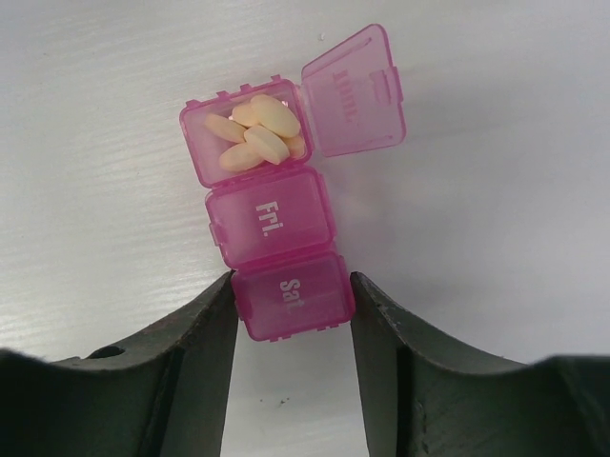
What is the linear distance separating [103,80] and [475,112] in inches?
5.40

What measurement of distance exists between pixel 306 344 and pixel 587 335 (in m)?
0.120

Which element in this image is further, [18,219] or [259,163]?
[18,219]

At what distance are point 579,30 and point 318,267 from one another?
12.6 cm

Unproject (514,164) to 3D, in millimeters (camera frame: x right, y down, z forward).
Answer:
(80, -26, 142)

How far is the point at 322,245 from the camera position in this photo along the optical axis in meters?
0.125

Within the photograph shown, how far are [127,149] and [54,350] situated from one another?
0.093m

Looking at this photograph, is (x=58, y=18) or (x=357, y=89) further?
(x=58, y=18)

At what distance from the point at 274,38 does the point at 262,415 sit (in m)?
0.154

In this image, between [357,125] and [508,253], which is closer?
[357,125]

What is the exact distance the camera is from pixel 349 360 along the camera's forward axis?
0.159 m

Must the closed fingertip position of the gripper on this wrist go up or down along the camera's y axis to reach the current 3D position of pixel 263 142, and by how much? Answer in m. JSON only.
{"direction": "up", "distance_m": 0.049}

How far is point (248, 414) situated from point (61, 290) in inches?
3.73

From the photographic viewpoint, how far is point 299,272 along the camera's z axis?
12.5cm

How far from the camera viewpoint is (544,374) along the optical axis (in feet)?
0.117

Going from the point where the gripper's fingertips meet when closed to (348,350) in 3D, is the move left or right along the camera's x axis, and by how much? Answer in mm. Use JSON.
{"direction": "right", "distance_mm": 22}

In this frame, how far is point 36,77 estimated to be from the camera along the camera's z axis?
135mm

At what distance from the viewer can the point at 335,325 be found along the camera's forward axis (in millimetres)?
130

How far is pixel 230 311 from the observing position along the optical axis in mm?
125

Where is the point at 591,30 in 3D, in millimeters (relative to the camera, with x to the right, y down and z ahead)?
(102, -72, 132)

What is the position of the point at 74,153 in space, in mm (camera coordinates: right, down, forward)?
(-87, -30, 140)

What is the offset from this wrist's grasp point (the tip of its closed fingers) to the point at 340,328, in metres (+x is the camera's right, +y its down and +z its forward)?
(0.019, 0.020, 0.007)

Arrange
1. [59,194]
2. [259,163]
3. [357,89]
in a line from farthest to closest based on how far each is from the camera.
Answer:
[59,194], [259,163], [357,89]

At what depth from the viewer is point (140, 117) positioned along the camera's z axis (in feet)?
0.452

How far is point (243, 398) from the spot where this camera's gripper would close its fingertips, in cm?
5.9

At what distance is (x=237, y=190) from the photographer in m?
0.120

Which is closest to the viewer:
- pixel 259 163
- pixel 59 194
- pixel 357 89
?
pixel 357 89
